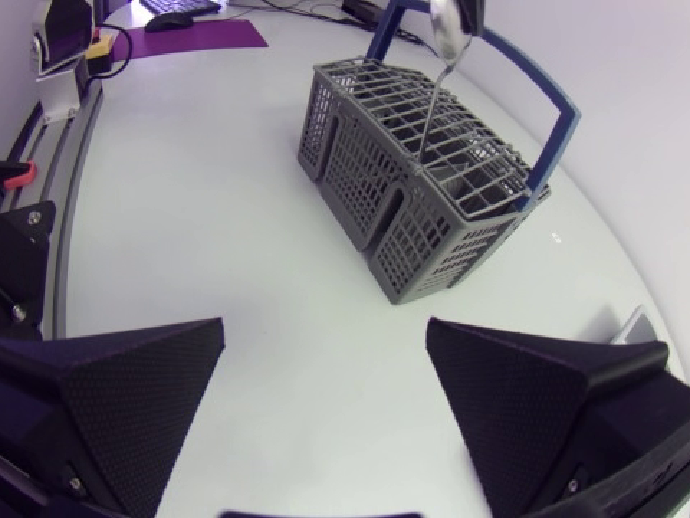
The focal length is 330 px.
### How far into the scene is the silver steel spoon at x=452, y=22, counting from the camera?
About 0.087 m

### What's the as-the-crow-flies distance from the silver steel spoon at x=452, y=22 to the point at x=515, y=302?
About 0.318 m

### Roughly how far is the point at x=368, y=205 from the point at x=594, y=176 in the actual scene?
About 0.618 m

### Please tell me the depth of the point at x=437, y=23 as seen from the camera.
About 0.090 m

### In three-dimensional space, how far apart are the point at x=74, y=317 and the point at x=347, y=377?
About 0.228 m

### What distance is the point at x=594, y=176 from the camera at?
About 0.555 m

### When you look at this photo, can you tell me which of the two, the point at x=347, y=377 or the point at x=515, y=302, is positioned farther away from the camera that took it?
The point at x=515, y=302

